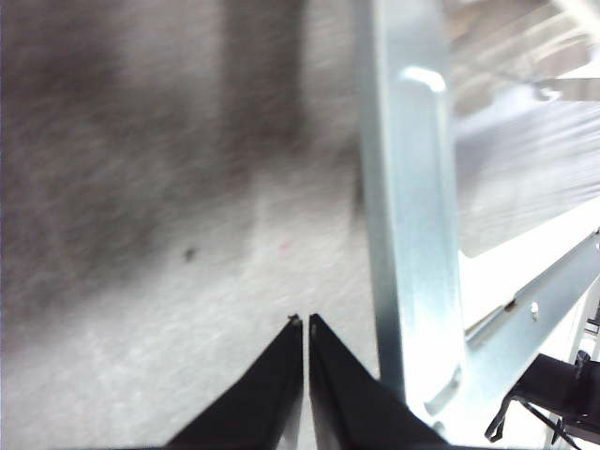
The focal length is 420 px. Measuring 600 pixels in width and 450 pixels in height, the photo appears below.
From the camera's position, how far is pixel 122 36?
0.338ft

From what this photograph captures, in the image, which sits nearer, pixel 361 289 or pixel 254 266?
pixel 254 266

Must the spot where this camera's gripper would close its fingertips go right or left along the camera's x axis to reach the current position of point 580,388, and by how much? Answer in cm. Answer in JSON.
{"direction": "right", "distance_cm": 29.5}

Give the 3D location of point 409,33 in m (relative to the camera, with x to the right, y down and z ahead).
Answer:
(0.039, -0.073, 0.163)

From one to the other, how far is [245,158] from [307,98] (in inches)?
1.33

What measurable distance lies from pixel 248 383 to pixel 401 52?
12.8 centimetres

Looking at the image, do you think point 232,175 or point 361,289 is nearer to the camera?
point 232,175

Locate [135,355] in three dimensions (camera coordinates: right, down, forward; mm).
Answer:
(-51, 39, 128)

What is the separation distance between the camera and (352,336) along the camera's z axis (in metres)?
0.215

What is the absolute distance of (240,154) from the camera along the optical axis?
5.34 inches

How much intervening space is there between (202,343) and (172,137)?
69 mm

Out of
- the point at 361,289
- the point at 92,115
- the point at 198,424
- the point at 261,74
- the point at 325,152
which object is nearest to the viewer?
the point at 198,424

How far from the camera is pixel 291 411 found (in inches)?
3.51

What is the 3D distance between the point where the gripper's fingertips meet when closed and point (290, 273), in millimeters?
46

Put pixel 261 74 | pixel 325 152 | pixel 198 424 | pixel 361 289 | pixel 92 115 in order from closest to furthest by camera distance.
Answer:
pixel 198 424 → pixel 92 115 → pixel 261 74 → pixel 325 152 → pixel 361 289

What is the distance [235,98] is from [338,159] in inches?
2.24

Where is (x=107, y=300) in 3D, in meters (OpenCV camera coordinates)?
(-0.055, 0.021, 0.117)

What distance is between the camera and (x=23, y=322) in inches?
4.07

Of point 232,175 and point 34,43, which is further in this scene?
point 232,175

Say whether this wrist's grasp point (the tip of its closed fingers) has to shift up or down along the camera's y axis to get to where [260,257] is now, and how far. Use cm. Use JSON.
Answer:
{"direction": "up", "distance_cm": 1.8}

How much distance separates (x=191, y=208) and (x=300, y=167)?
0.152 ft

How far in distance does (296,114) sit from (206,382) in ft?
0.327

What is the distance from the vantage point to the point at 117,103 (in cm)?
10.6

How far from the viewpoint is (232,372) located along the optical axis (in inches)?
6.26

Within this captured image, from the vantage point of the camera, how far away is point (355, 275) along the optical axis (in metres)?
0.204

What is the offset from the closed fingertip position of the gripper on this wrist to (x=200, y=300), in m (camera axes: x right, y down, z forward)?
(-0.036, -0.005, 0.016)

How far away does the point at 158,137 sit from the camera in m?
0.116
